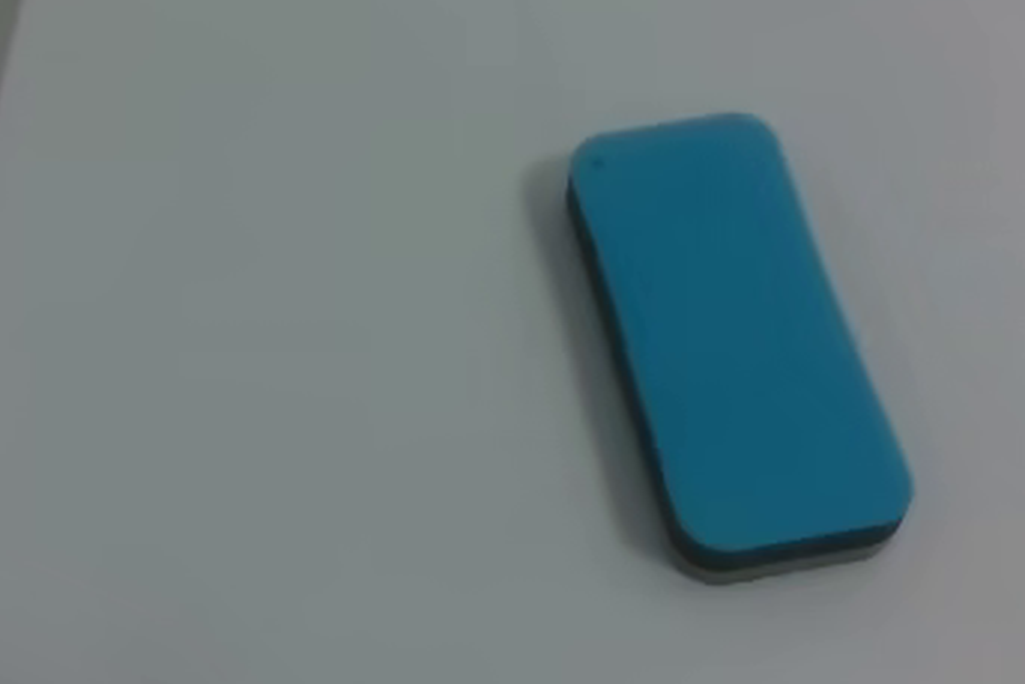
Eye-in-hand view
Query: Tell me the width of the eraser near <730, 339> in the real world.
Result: ~5.1 cm
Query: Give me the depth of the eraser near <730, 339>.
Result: ~39.6 cm
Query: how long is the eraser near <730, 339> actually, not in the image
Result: ~10.8 cm
